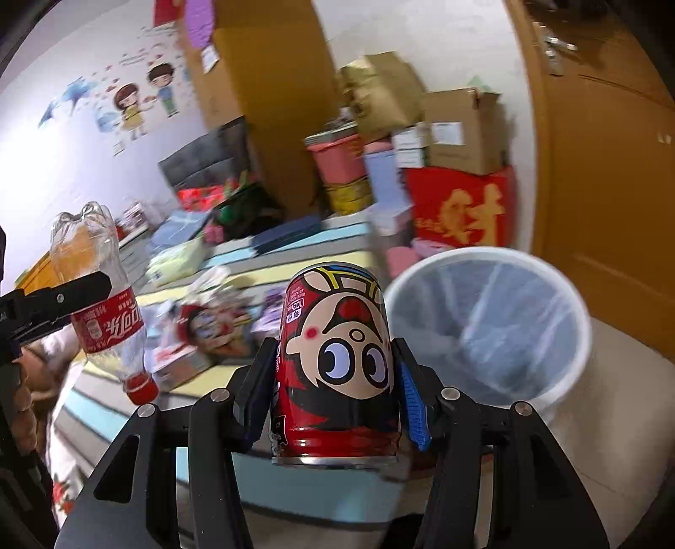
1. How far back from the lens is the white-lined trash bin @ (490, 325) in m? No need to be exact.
around 0.33 m
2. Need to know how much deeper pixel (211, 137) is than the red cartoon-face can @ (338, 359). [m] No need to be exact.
around 0.70 m
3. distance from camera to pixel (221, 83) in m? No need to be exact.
around 0.85 m
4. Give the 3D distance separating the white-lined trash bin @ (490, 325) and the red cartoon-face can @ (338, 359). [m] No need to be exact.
around 0.35 m
